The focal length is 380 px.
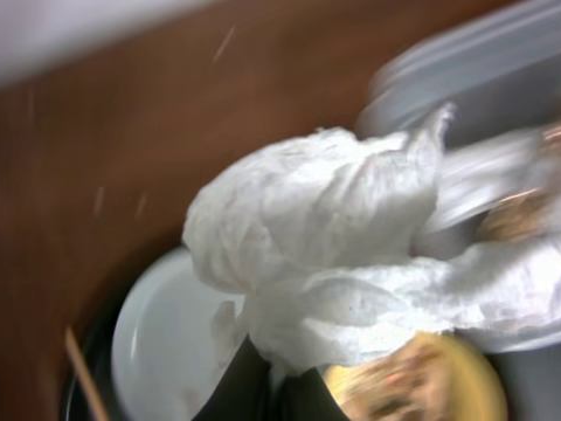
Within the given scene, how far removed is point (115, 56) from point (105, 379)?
28.2cm

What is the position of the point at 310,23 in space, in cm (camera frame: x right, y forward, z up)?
(2.5, 31.8, 15.7)

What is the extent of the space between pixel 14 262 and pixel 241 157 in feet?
0.755

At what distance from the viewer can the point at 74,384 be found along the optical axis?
317 mm

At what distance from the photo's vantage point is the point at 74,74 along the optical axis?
335 mm

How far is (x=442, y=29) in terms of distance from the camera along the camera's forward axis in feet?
1.010

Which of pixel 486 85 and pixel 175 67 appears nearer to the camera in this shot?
pixel 486 85

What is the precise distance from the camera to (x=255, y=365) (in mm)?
73

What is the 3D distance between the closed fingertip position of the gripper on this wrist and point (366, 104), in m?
0.261

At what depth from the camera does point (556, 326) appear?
0.973ft

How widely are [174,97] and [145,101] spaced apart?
0.027 metres

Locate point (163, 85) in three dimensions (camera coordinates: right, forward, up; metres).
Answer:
(-0.103, 0.328, 0.109)

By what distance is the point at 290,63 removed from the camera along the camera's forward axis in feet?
1.047

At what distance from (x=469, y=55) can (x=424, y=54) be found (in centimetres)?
3.4

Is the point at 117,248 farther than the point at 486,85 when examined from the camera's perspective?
Yes

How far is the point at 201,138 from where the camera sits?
325 mm

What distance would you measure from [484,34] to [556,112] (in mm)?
82

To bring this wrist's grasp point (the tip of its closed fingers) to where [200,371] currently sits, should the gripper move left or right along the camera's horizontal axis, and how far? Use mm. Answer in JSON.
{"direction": "left", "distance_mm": 65}

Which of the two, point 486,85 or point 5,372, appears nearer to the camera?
point 486,85

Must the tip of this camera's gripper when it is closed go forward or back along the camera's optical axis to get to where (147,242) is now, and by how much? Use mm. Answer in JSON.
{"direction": "forward", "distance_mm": 233}

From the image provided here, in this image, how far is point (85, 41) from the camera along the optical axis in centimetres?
33.5

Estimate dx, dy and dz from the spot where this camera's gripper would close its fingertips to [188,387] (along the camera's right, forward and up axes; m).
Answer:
(-0.075, 0.223, -0.115)

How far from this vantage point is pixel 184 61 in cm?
32.7

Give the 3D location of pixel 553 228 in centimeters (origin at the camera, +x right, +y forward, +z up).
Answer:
(18.5, 25.9, -1.2)

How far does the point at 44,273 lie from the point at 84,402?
4.69 inches
